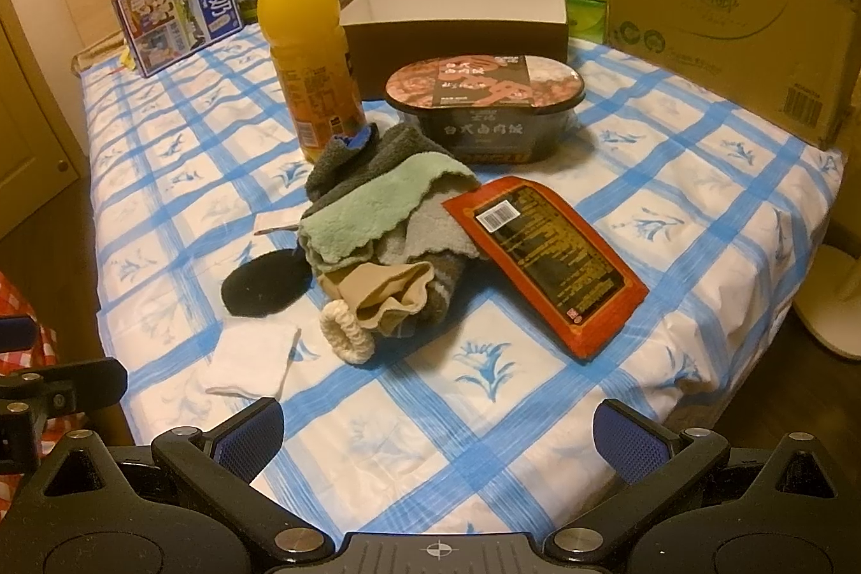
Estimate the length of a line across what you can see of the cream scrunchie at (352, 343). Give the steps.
Physical size ≈ 5.1 cm
Edges: (324, 307), (366, 360)
Apparent size = √((366 - 324)² + (360 - 307)²) = 68 px
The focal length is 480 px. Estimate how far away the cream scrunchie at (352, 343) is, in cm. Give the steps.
Depth = focal length · physical size / apparent size = 480 · 5.1 / 68 = 36.0 cm
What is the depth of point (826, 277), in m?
0.870
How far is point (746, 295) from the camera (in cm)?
37.5
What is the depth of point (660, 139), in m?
0.519
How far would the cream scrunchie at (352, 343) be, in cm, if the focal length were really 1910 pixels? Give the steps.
Depth = focal length · physical size / apparent size = 1910 · 5.1 / 68 = 143.2 cm
